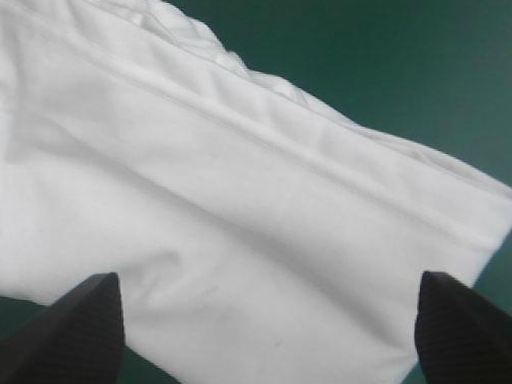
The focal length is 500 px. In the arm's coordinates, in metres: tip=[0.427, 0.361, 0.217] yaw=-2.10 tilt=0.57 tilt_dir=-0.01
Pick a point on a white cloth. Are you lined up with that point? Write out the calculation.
White cloth: pixel (268, 229)
Where the gripper would land: (337, 276)
Offset right in the picture ≈ -0.033 m
Offset up in the picture ≈ 0.021 m
Picture right, in the arm's axes = (cos(yaw), sin(yaw)) = (cos(-2.10), sin(-2.10)) = (-0.505, -0.863)
Picture up, in the arm's axes = (-sin(yaw), cos(yaw)) = (0.863, -0.505)
Move = offset right * picture right + offset up * picture up = -0.033 * (-0.505, -0.863) + 0.021 * (0.863, -0.505) = (0.035, 0.018) m
Goal = tip + move = (0.427, 0.361) + (0.035, 0.018) = (0.462, 0.379) m
Distance to move = sqrt(0.035^2 + 0.018^2) = 0.039 m
Lined up (within 0.02 m)? 0.039 >= 0.02, so no
